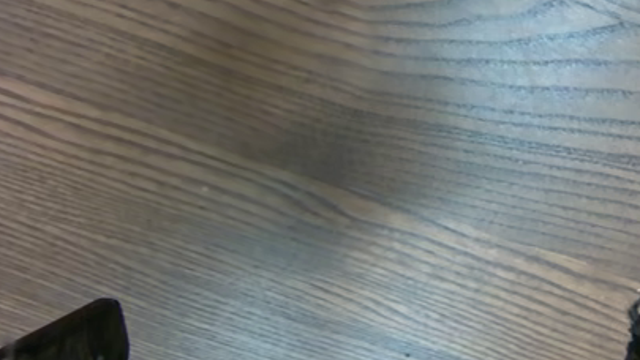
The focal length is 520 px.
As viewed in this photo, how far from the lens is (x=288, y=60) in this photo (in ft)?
0.82

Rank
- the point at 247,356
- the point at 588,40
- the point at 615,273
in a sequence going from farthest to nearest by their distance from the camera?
the point at 247,356
the point at 615,273
the point at 588,40

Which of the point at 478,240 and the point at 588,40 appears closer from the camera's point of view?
the point at 588,40

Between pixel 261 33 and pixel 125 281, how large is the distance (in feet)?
0.50

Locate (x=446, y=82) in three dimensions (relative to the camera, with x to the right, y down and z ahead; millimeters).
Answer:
(61, -47, 242)

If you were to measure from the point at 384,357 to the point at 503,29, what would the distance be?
0.605ft

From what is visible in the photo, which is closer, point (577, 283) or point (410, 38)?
point (410, 38)

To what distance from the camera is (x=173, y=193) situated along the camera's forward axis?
10.85 inches

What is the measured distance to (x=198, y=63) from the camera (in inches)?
10.07

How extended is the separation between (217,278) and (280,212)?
0.05 meters

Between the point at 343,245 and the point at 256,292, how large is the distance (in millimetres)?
54

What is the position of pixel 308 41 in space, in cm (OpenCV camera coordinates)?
(-0.5, -6.6, 24.6)

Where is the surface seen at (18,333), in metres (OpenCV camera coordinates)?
(-0.164, 0.084, 0.309)

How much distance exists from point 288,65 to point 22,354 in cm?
19.2

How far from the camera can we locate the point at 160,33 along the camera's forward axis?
0.835 feet

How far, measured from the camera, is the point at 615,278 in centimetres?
25.6

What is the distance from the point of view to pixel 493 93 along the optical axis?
240 mm

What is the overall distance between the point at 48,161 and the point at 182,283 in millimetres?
92

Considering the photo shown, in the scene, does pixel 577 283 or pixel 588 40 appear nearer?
pixel 588 40

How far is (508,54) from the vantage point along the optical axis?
0.769 feet

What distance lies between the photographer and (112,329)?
0.323ft

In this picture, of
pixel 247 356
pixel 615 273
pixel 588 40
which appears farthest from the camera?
pixel 247 356

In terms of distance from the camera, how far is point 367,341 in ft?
0.93
